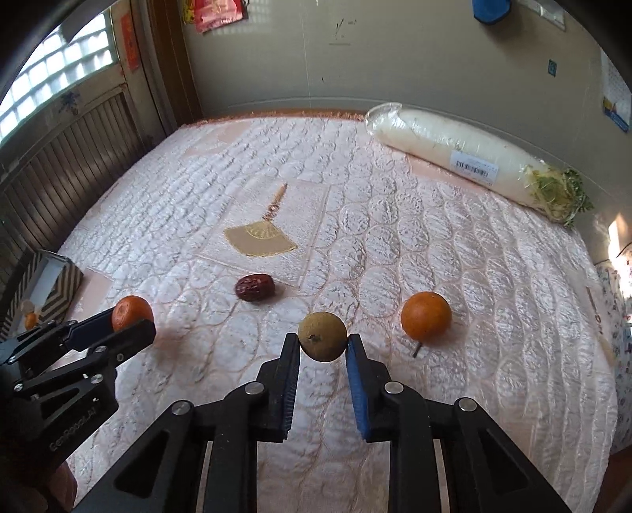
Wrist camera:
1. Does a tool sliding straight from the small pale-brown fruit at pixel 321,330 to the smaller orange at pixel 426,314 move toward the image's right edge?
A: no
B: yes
B
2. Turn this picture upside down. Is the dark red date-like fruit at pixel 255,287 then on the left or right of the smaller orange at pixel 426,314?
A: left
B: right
B
